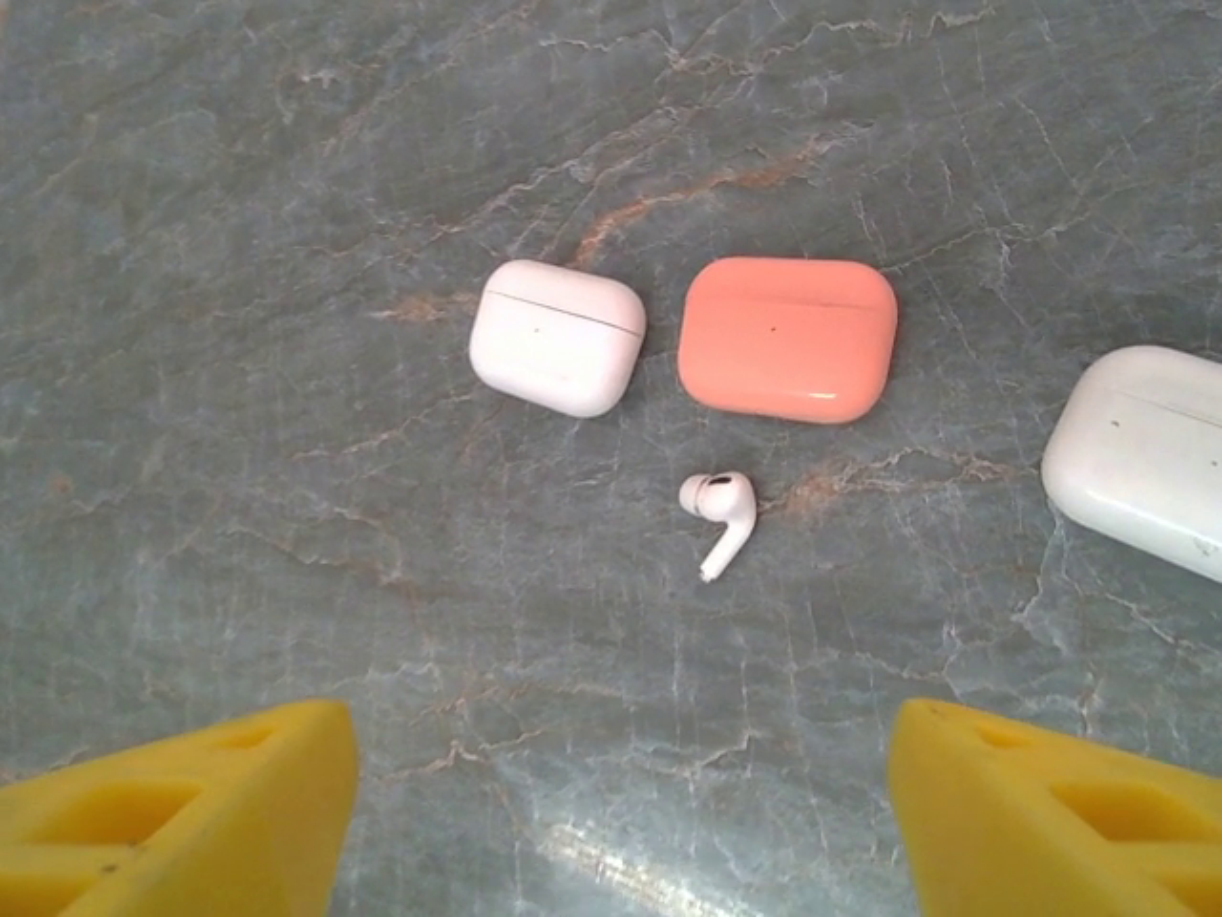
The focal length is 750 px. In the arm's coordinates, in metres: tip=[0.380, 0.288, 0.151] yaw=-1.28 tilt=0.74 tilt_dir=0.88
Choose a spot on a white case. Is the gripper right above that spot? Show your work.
White case: pixel (1135, 447)
Where the gripper would land: (832, 635)
Gap right in the picture ≈ 0.073 m
Gap up in the picture ≈ 0.046 m
Picture right, in the arm's axes = (cos(yaw), sin(yaw)) = (cos(-1.28), sin(-1.28)) = (0.287, -0.958)
Picture up, in the arm's axes = (-sin(yaw), cos(yaw)) = (0.958, 0.287)
Move = gap right * picture right + gap up * picture up = 0.073 * (0.287, -0.958) + 0.046 * (0.958, 0.287) = (0.065, -0.057) m
New position = tip + move = (0.380, 0.288) + (0.065, -0.057) = (0.445, 0.231) m
Length of the move = sqrt(0.065^2 + (-0.057)^2) = 0.086 m
Lined up (within 0.02 m)? 0.086 >= 0.02, so no
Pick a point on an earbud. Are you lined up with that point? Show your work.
Earbud: pixel (718, 497)
Where the gripper would land: (832, 635)
Gap right in the picture ≈ -0.027 m
Gap up in the picture ≈ 0.039 m
Picture right, in the arm's axes = (cos(yaw), sin(yaw)) = (cos(-1.28), sin(-1.28)) = (0.287, -0.958)
Picture up, in the arm's axes = (-sin(yaw), cos(yaw)) = (0.958, 0.287)
Move = gap right * picture right + gap up * picture up = -0.027 * (0.287, -0.958) + 0.039 * (0.958, 0.287) = (0.030, 0.037) m
New position = tip + move = (0.380, 0.288) + (0.030, 0.037) = (0.410, 0.325) m
Length of the move = sqrt(0.030^2 + 0.037^2) = 0.048 m
Lined up (within 0.02 m)? 0.048 >= 0.02, so no
